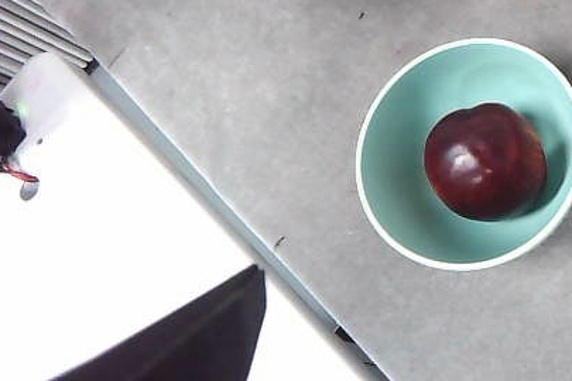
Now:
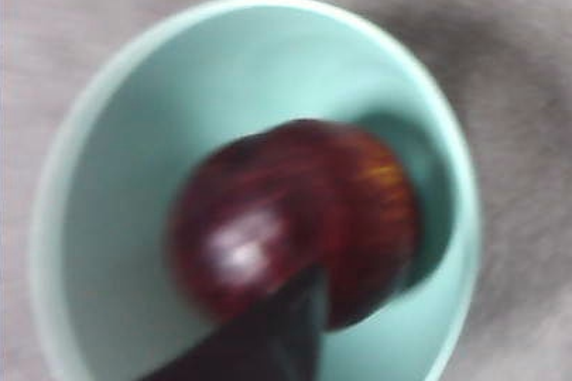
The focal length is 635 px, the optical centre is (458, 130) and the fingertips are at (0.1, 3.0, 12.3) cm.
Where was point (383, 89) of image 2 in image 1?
[534, 100]
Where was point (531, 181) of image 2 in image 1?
out of view
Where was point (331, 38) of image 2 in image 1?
[512, 65]
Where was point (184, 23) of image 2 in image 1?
[429, 53]
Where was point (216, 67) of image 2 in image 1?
[445, 77]
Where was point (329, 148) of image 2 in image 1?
[509, 116]
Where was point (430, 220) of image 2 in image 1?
[551, 171]
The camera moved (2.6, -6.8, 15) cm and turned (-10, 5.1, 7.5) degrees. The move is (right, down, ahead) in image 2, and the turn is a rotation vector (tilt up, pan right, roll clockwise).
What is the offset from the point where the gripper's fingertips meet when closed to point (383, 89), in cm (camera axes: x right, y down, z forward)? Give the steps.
Same point in image 1: (534, 100)
Lens distortion: small
Corrected for the turn = (534, 100) rotated by (10, -5.1, -7.5) degrees = (466, -19)
Parallax in y = -19 − 89 = -108 px
Pixels from centre = -19 − 130 = -149 px
Depth = (focal length × move down − pixels from centre × move ahead) ÷ parallax = (635 × (-6.8) − (-149) × 15) ÷ (-108) = (-4318 − (-2235)) ÷ (-108) = -2083 ÷ (-108) = 19.3 cm
Right of the camera = (x − centre x) × depth ÷ focal length = (383 − 458) × 19.3 ÷ 635 = -2.3 cm
Down from the camera = (y − centre y) × depth ÷ focal length = (89 − 130) × 19.3 ÷ 635 = -1.2 cm
From the fingertips = (right, down, depth) − fingertips = (-2.3, -1.2, 19.3) − (0.1, 3.0, 12.3) = (-2.4, -4.2, 7.0) cm
Would closing now pinch that exact spot? no
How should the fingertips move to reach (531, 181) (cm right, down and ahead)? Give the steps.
Same point in image 1: out of view, so can't triangulate
Depth by eye ≈ 19.3 cm
Right of the camera = (x − centre x) × depth ÷ focal length = (531 − 458) × 19.3 ÷ 635 = 2.2 cm
Down from the camera = (y − centre y) × depth ÷ focal length = (181 − 130) × 19.3 ÷ 635 = 1.6 cm
From the fingertips = (right, down, depth) − fingertips = (2.2, 1.6, 19.3) − (0.1, 3.0, 12.3) = (2.1, -1.4, 7.0) cm
Would closing now pinch that exact spot? no
